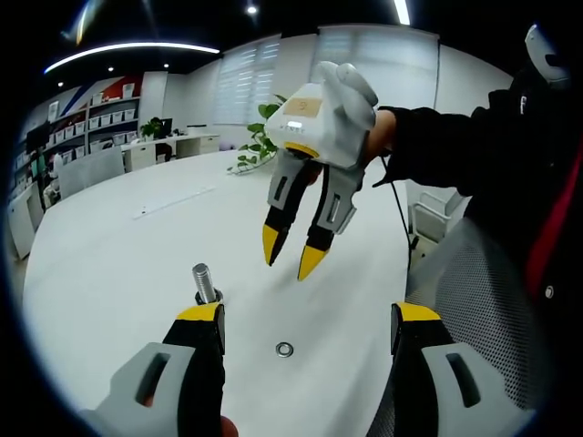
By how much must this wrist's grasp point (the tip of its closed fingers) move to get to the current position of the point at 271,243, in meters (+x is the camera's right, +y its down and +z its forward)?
(-0.037, -0.036, 0.091)

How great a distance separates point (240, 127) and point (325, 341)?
384.1 cm

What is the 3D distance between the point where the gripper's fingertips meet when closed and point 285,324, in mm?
118

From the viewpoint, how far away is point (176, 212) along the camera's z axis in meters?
0.40

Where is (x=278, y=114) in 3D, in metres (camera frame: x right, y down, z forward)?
(-0.017, -0.074, 0.117)

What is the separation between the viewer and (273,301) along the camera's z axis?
0.787 feet

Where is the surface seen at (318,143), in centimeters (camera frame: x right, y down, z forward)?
(0.9, -4.9, 11.1)

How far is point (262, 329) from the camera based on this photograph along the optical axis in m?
0.20

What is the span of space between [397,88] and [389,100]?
218mm

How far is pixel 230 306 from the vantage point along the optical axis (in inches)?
8.64

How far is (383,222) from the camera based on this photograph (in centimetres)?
52.0

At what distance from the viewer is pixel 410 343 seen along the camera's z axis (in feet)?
0.21

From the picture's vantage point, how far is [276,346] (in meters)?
0.18

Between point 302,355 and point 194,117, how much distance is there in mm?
5411

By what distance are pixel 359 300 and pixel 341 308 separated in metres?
0.03

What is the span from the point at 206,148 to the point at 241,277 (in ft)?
10.42

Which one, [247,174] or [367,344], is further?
[247,174]

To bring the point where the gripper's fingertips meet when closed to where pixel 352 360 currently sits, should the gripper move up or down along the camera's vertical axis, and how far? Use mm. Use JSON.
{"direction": "down", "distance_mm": 99}

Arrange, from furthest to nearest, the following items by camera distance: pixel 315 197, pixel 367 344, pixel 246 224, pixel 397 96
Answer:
pixel 397 96
pixel 315 197
pixel 246 224
pixel 367 344

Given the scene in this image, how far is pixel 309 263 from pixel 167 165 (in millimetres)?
996

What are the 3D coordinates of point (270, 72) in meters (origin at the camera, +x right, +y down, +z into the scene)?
(-0.582, -2.627, 2.595)

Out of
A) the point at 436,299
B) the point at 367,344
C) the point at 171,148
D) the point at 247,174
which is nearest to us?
the point at 367,344

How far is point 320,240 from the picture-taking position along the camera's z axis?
0.19 metres

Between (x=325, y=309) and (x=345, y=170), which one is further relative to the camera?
(x=325, y=309)

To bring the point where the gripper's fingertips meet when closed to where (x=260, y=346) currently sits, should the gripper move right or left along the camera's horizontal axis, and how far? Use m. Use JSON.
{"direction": "left", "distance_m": 0.051}

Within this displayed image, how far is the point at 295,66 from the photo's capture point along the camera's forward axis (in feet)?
7.74

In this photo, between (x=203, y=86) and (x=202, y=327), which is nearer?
(x=202, y=327)
